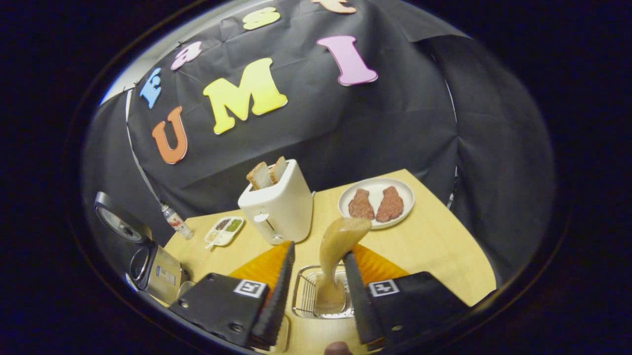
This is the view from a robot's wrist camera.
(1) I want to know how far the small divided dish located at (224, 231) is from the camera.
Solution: 460 mm
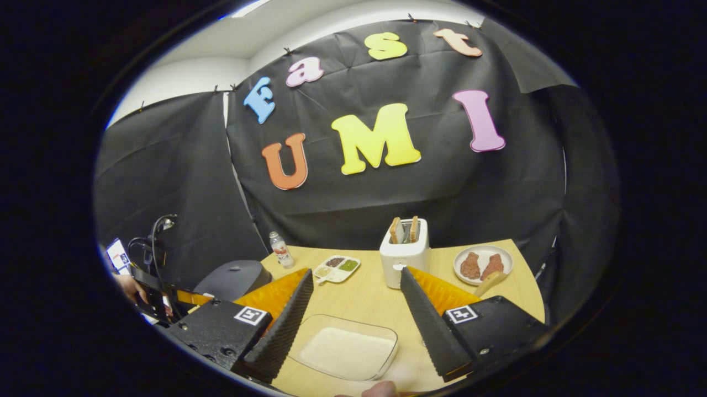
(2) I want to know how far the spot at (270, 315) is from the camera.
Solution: 68 mm
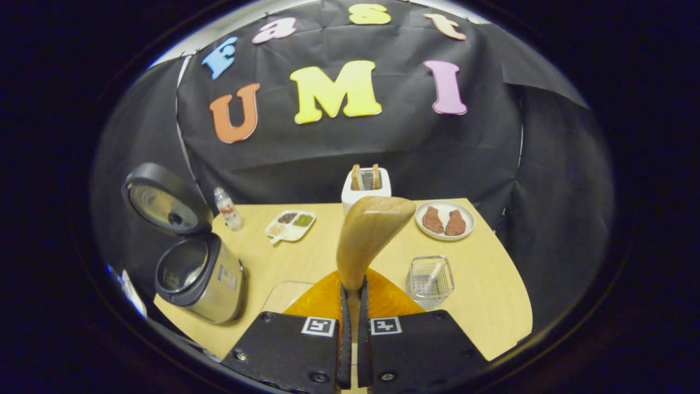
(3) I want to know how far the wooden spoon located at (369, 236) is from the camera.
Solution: 86 mm
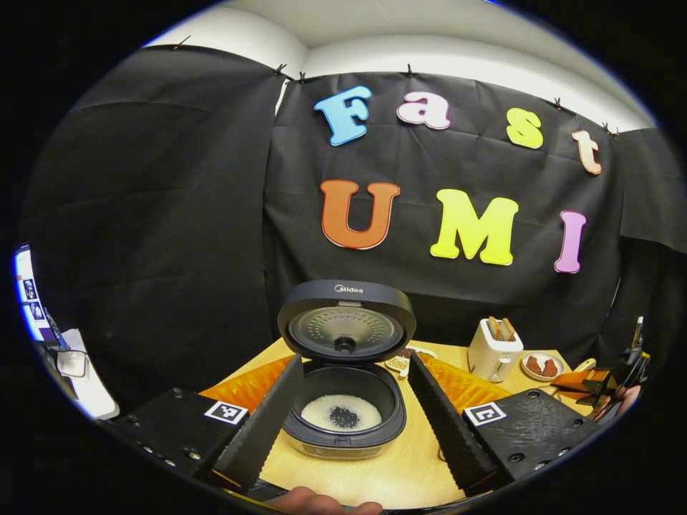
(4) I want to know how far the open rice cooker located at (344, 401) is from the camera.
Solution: 422 mm
